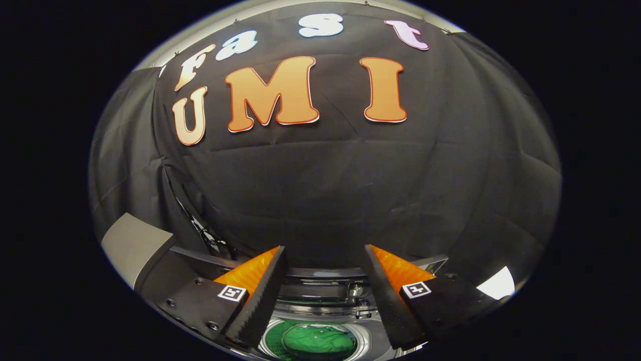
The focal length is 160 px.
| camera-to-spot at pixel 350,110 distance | 0.528 m. |
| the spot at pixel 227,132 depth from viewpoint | 0.594 m. |
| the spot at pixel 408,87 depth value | 0.449 m. |
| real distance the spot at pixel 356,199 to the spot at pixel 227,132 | 0.668 m. |
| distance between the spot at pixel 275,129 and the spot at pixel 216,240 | 1.129 m. |
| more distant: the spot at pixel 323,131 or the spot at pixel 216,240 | The spot at pixel 216,240. |
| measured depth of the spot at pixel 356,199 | 0.693 m. |
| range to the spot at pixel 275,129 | 0.584 m. |
